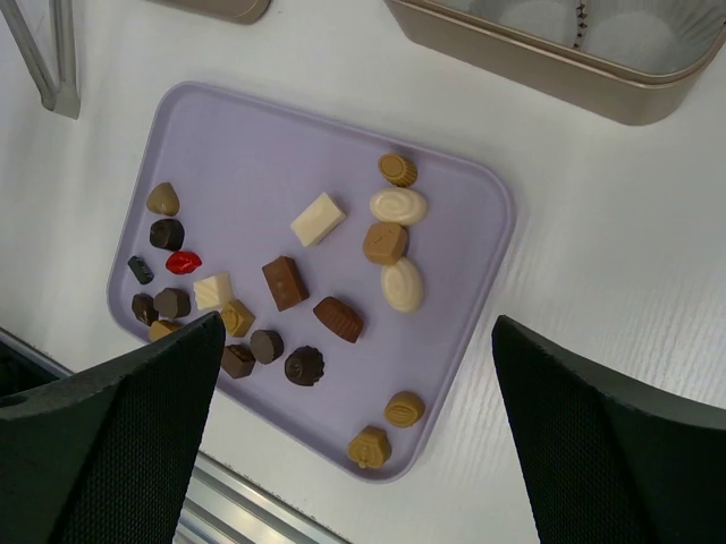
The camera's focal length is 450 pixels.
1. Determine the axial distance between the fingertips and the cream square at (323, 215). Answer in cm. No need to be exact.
14 centimetres
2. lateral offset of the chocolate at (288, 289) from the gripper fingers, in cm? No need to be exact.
left: 5 centimetres
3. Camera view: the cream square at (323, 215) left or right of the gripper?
left
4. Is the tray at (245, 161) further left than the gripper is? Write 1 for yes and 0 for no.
1
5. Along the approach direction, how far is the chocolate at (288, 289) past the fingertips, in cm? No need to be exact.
11 centimetres
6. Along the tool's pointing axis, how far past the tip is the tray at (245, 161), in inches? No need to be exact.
8 inches
